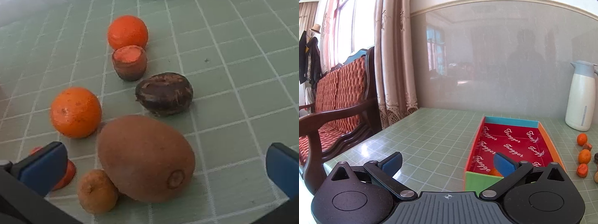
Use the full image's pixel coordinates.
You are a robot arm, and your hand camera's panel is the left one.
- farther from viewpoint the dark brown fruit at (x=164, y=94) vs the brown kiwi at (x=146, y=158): the dark brown fruit
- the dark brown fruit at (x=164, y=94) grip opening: 39 millimeters
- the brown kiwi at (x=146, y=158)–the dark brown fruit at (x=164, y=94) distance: 65 millimeters
